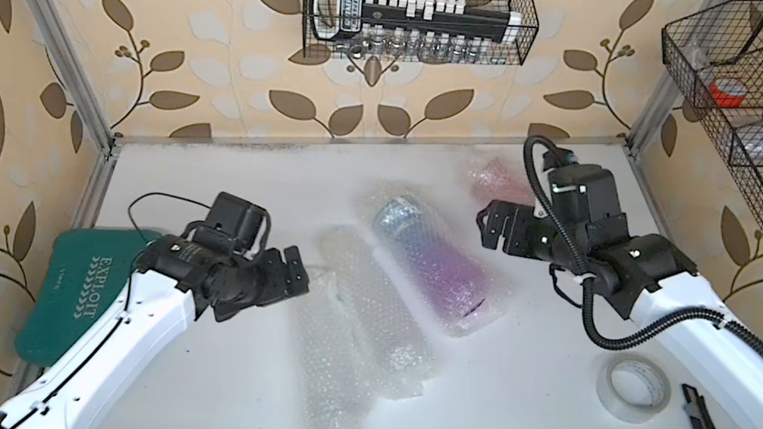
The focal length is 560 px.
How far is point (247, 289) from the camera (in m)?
0.681
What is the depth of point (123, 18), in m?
1.039
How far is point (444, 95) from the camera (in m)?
1.171
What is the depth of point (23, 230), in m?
0.969
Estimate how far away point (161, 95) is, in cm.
117.4
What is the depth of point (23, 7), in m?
0.984
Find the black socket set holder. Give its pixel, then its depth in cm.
(343, 8), 86.1 cm
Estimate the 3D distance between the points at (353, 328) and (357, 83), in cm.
51.7
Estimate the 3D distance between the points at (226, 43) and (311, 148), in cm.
28.4
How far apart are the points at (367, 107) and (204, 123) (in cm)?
36.1
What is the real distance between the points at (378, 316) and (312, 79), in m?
0.519
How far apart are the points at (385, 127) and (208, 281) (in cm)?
76.6
